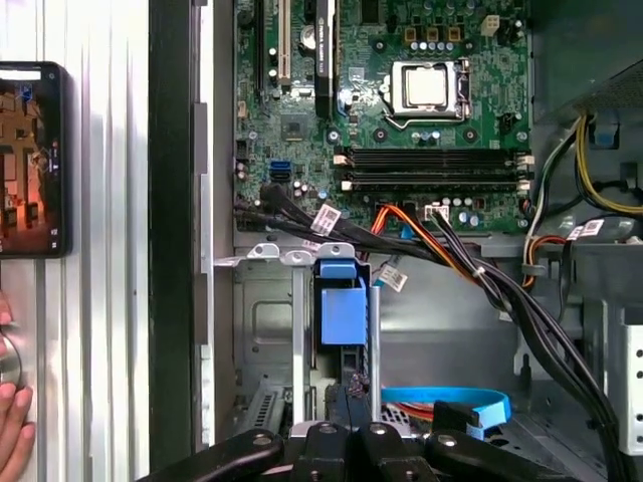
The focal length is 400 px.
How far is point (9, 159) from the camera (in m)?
0.331
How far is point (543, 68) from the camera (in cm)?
32.5
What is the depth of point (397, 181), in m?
0.321
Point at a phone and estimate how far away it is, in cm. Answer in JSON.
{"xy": [31, 160], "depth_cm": 33.1}
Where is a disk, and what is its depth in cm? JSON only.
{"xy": [350, 364], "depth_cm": 19.4}
